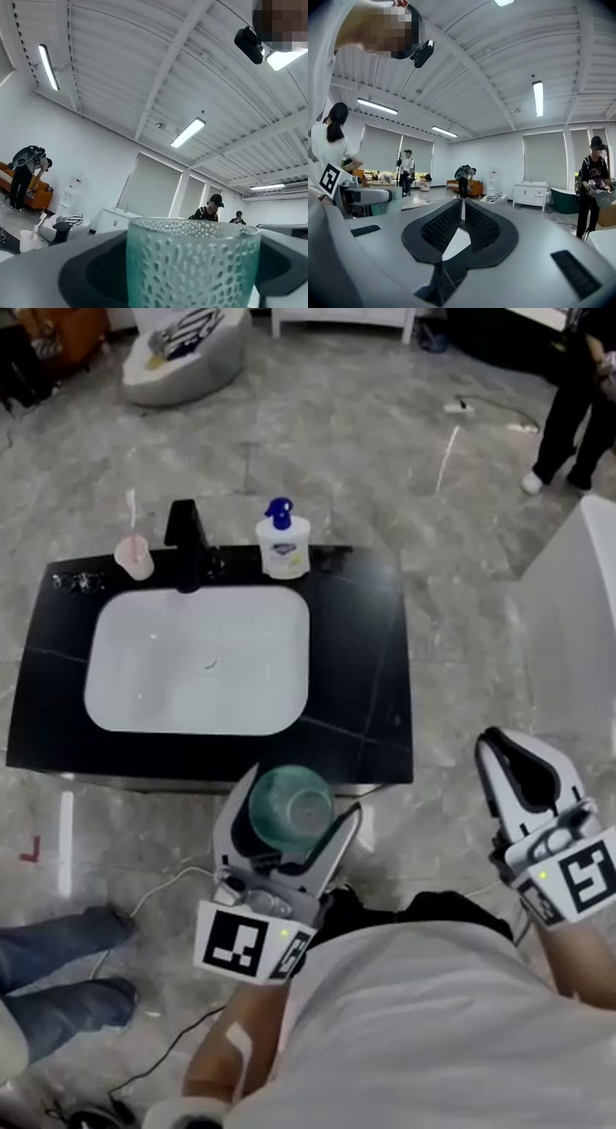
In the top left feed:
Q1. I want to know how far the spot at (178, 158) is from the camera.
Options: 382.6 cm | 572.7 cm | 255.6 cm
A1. 382.6 cm

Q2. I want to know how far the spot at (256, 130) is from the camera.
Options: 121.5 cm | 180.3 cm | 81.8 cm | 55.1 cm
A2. 180.3 cm

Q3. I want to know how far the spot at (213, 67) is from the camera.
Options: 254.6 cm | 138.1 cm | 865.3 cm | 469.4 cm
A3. 138.1 cm

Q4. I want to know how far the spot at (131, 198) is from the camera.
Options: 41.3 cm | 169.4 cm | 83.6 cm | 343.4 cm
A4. 343.4 cm

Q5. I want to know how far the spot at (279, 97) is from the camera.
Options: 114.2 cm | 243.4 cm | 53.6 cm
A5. 114.2 cm

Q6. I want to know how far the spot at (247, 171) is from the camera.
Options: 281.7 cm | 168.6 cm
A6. 281.7 cm

